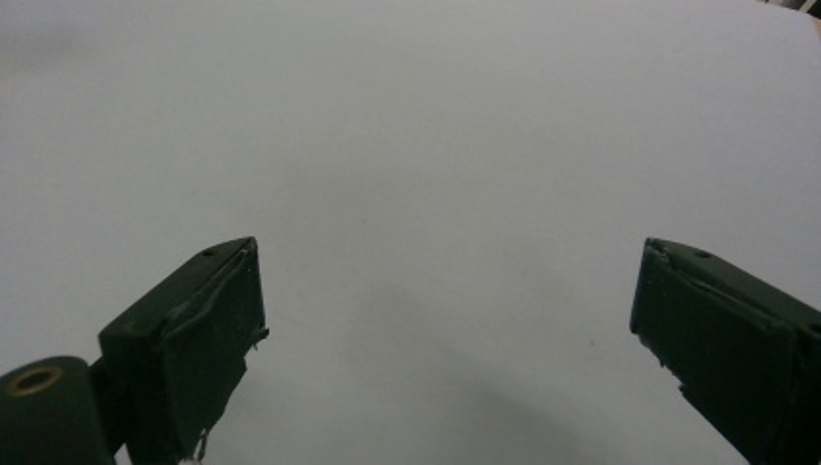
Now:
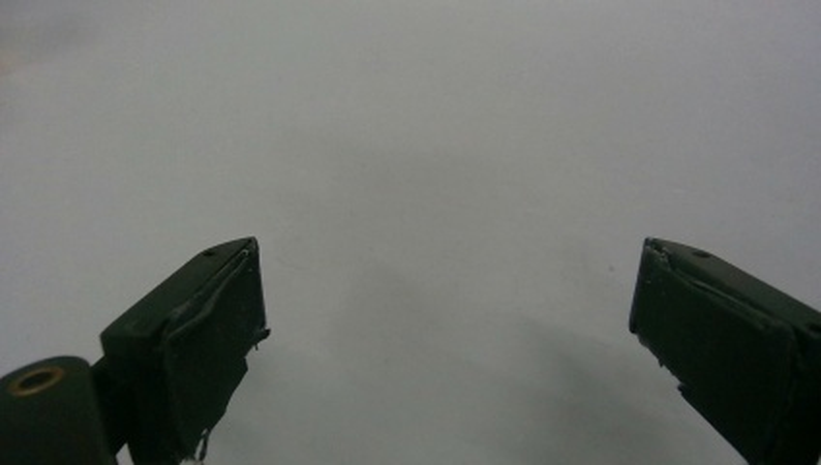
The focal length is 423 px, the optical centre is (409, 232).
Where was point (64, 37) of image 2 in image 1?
[54, 51]
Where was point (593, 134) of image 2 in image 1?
[578, 209]
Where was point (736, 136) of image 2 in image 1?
[701, 222]
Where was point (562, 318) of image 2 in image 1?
[548, 391]
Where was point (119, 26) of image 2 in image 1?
[114, 45]
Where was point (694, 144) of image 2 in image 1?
[665, 226]
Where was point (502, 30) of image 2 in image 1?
[498, 95]
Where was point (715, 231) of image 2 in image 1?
hidden
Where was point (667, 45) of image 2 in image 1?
[643, 127]
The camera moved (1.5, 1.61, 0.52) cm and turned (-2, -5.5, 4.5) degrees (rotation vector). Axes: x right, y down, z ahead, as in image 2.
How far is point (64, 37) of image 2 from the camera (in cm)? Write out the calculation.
Match in image 1: (54, 51)
Lens distortion: small
Corrected for the turn = (54, 51) rotated by (2, 5.5, -4.5) degrees = (102, 73)
Parallax in x = 102 − 64 = 38 px
Pixels from centre = 102 − 409 = -307 px
Depth = (focal length × move right − pixels from centre × move ahead) ÷ parallax = (423 × 1.5 − (-307) × 0.52) ÷ 38 = (634.5 − (-159.64)) ÷ 38 = 794.14 ÷ 38 = 20.9 cm
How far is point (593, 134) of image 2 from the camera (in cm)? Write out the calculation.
Match in image 1: (578, 209)
Lens distortion: small
Corrected for the turn = (578, 209) rotated by (2, 5.5, -4.5) degrees = (625, 177)
Parallax in y = 177 − 134 = 43 px
Pixels from centre = 177 − 232 = -55 px
Depth = (focal length × move down − pixels from centre × move ahead) ÷ parallax = (423 × 1.61 − (-55) × 0.52) ÷ 43 = (681.03 − (-28.6)) ÷ 43 = 709.63 ÷ 43 = 16.5 cm
